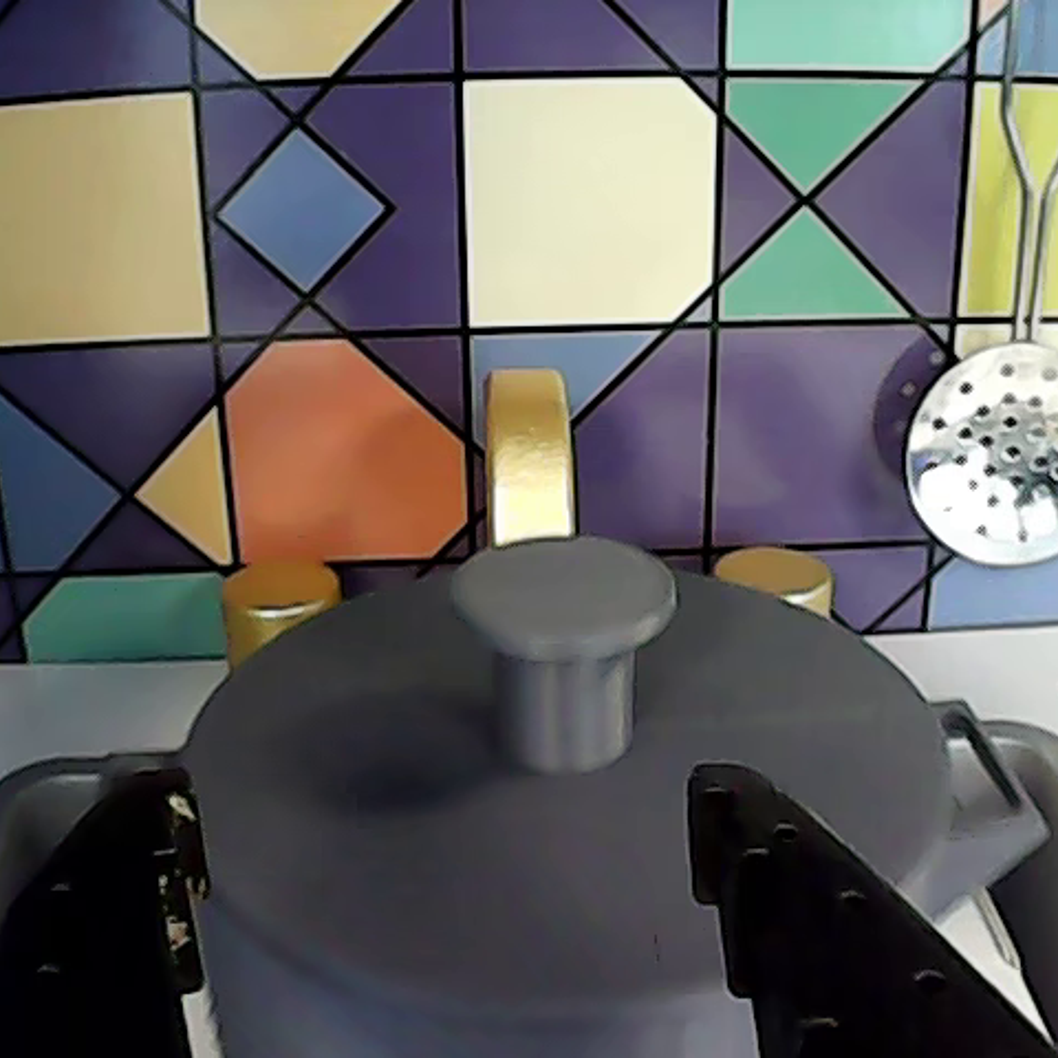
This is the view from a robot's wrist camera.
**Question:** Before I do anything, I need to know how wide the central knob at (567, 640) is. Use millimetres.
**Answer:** The true width of the central knob at (567, 640) is 21 mm.

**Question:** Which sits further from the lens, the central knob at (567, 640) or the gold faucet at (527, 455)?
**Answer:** From the camera's viewpoint, the farther of the gold faucet at (527, 455) and the central knob at (567, 640) is the gold faucet.

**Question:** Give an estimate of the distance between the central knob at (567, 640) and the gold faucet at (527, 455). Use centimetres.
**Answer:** As the crow flies, the central knob at (567, 640) to the gold faucet at (527, 455) is 11 cm.

